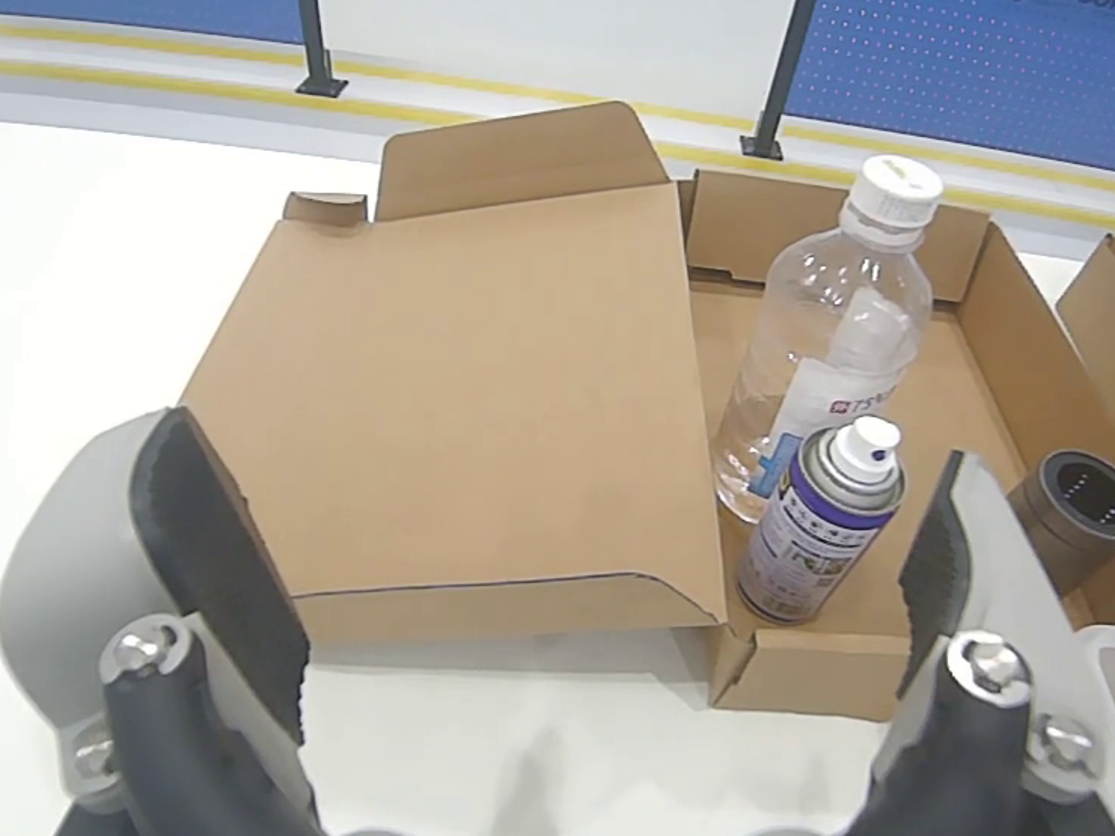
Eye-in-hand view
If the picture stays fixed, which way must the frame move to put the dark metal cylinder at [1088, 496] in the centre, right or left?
right

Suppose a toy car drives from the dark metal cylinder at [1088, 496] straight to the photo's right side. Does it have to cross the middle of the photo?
no

